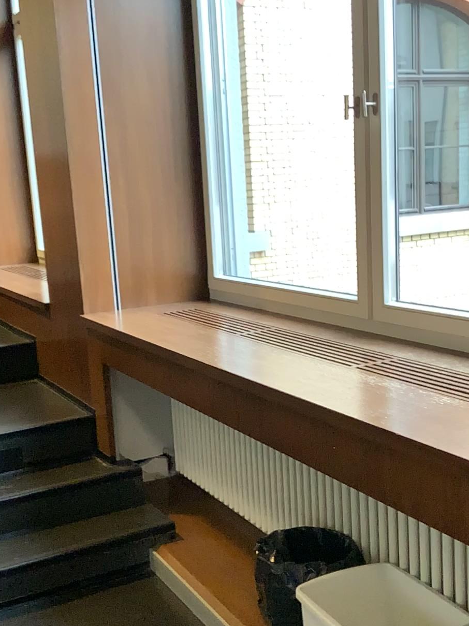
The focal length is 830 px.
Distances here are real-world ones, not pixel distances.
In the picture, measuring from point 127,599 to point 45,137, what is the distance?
202 centimetres

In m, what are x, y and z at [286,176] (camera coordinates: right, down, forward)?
(0.26, -0.68, 4.13)

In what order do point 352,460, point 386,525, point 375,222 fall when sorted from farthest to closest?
point 375,222 > point 386,525 > point 352,460

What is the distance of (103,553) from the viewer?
10.7ft

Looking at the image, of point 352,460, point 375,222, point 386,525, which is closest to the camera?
point 352,460

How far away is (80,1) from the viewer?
3578 mm

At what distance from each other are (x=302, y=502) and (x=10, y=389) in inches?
85.2

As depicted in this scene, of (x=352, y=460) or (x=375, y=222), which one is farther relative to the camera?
(x=375, y=222)

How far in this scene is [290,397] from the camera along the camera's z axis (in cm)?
214

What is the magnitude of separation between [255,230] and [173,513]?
4.84 ft

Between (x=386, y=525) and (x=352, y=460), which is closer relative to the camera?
(x=352, y=460)

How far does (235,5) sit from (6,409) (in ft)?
7.25

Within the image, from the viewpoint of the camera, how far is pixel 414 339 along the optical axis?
263 centimetres

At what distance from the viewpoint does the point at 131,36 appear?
12.2ft

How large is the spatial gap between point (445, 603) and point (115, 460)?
2.06m

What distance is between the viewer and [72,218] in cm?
378

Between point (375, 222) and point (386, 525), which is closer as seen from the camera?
point (386, 525)

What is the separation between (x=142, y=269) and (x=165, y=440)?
0.80 metres

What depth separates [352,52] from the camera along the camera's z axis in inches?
106

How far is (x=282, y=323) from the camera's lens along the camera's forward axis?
10.4ft

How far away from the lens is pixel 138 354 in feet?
10.0

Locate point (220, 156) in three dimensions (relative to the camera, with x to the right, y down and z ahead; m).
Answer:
(-0.07, -0.73, 3.92)

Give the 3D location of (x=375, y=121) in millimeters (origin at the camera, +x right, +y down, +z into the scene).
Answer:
(466, -630, 2748)
